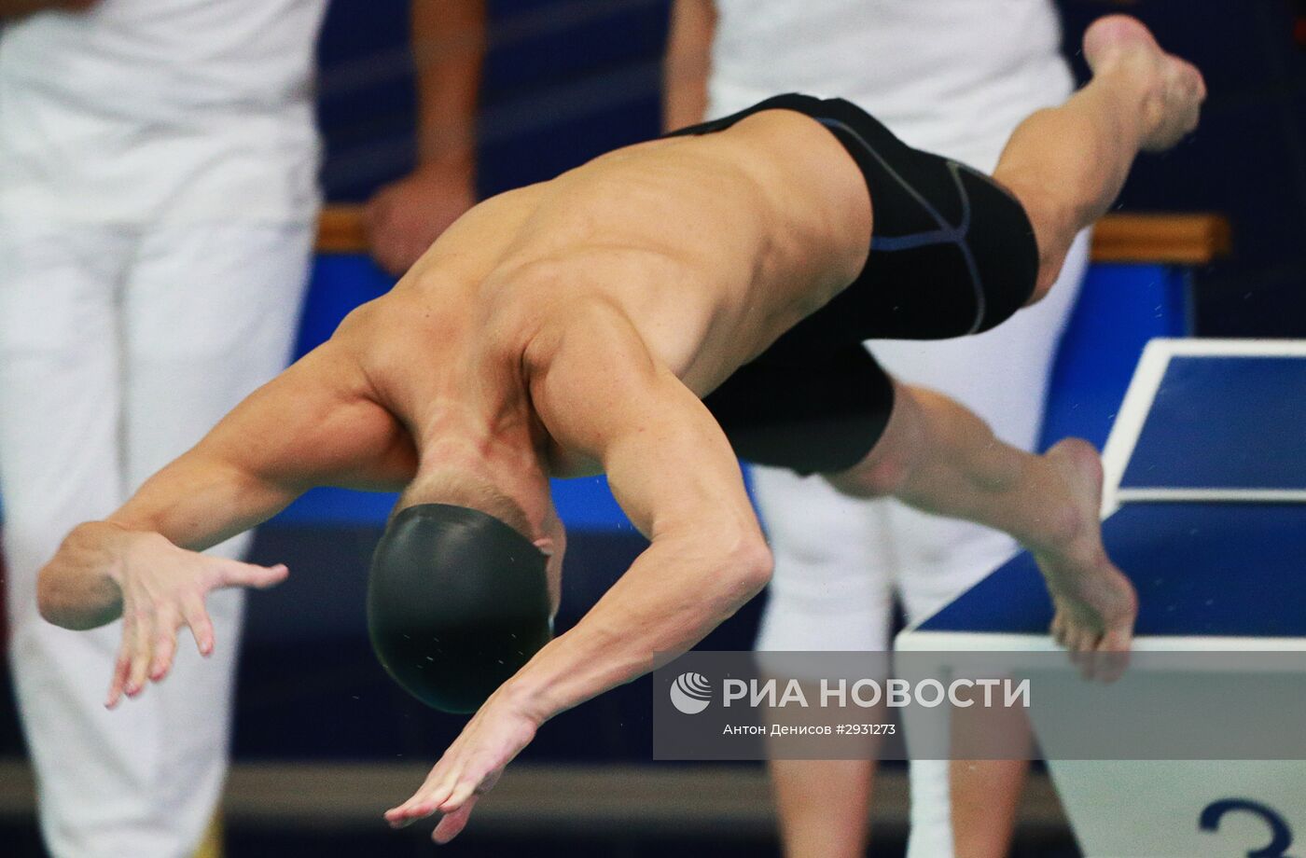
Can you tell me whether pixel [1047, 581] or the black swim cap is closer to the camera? black swim cap
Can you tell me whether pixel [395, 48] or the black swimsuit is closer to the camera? black swimsuit
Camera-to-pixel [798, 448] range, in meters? 2.76
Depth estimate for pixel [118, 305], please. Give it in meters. 3.04
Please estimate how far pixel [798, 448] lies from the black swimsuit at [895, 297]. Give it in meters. 0.21
